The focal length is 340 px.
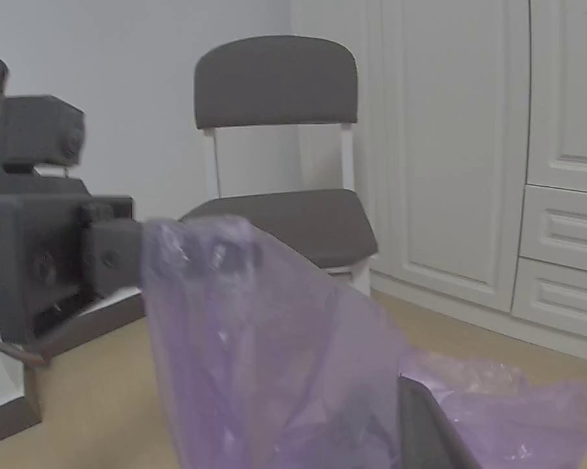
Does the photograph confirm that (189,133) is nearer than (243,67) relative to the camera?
No

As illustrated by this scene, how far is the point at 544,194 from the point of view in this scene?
1.959ft

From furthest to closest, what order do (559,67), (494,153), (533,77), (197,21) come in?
(197,21)
(494,153)
(533,77)
(559,67)

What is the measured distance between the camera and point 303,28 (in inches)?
40.01

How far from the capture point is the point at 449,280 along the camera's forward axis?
2.914 ft

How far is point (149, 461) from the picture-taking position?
0.647 m

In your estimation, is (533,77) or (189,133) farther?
(189,133)

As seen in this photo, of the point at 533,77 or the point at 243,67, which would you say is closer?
the point at 533,77

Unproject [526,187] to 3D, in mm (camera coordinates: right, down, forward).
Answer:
(516, -103, 629)

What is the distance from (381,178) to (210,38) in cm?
78.6

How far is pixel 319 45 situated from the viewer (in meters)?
0.707

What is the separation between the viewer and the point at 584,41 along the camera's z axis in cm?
42.9

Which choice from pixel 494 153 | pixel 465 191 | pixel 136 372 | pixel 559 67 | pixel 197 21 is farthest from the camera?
pixel 197 21

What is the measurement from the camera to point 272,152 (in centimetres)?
137.7

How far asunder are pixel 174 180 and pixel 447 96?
919 mm

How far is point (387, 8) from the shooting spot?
0.756 meters

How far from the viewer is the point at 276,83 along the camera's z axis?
73.6 cm

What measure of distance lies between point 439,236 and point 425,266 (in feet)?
0.384

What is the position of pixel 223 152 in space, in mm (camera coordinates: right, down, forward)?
(-265, -296, 1250)

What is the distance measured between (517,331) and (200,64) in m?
1.061

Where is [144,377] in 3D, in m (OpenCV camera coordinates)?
(-0.426, 0.390, 0.905)

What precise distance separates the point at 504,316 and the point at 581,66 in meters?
0.664

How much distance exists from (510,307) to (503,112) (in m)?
0.507
